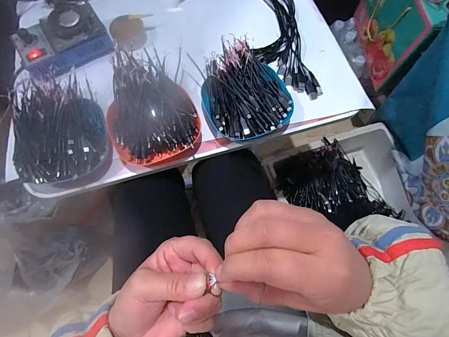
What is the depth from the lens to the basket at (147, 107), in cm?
41.4
